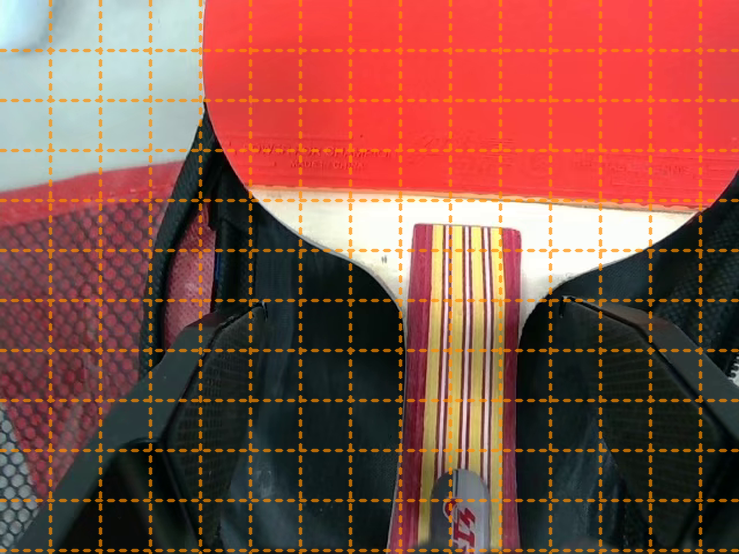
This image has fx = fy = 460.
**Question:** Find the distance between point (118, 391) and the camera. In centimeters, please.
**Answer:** 12.7

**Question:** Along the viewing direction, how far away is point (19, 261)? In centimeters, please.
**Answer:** 13.8

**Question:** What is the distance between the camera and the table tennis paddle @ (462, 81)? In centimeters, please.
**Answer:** 11.1

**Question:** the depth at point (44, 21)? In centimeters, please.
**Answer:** 16.8

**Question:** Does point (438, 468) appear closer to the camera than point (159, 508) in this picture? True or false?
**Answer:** false

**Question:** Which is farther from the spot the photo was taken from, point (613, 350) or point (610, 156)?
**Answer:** point (610, 156)

